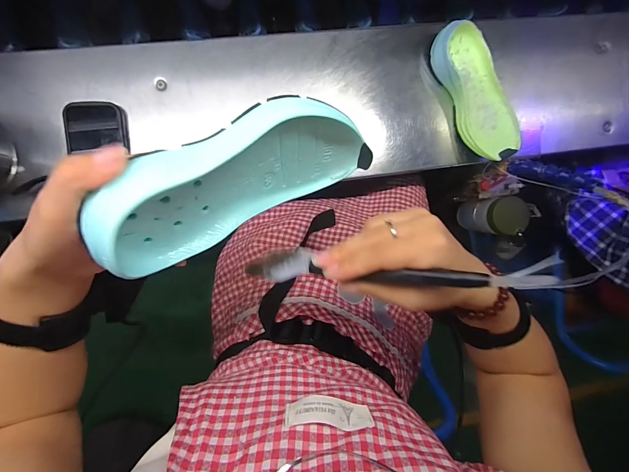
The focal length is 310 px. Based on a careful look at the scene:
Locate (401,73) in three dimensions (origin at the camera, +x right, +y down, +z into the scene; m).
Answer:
(0.147, -0.274, 0.515)

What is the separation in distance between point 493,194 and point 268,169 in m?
0.548

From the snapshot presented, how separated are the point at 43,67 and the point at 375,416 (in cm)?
61.6

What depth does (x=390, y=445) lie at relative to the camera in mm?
211

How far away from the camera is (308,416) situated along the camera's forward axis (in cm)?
22.1

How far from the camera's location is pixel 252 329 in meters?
0.391

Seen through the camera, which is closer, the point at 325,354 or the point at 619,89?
the point at 325,354

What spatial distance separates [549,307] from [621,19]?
0.691 m

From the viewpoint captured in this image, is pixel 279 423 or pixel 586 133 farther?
pixel 586 133

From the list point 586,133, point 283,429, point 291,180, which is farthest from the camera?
point 586,133

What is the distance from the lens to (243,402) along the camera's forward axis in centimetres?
24.2

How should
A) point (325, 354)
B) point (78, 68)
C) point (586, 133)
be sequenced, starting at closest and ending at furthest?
point (325, 354) → point (78, 68) → point (586, 133)

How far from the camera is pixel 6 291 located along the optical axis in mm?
199

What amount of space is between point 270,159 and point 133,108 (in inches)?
14.22

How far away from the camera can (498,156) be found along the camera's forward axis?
19.92 inches

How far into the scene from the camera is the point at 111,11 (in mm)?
520

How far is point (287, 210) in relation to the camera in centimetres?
56.8

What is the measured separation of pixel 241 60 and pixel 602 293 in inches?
37.30

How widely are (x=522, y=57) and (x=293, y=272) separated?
0.625m

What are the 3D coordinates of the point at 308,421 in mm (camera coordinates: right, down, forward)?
(-4, 133, 219)

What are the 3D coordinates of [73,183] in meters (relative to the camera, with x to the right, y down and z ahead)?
(-0.123, -0.027, 0.157)

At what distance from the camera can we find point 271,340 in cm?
36.7

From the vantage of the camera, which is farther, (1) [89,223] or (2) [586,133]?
(2) [586,133]
